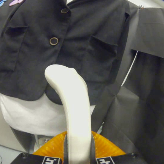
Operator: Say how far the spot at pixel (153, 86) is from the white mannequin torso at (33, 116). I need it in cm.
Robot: roughly 75.9 centimeters
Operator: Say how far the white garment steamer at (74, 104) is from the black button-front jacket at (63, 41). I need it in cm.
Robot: roughly 20.2 centimeters
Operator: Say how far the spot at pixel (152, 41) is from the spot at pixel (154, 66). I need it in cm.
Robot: roughly 22.5 centimeters
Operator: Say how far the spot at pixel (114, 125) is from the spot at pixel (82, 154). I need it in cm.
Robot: roughly 89.1 centimeters
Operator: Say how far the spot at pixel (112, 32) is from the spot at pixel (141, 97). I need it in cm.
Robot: roughly 64.5 centimeters
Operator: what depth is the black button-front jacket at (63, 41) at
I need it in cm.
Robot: That's 23.4 centimeters.
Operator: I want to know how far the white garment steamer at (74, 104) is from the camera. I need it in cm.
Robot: Close to 11.5 centimeters.
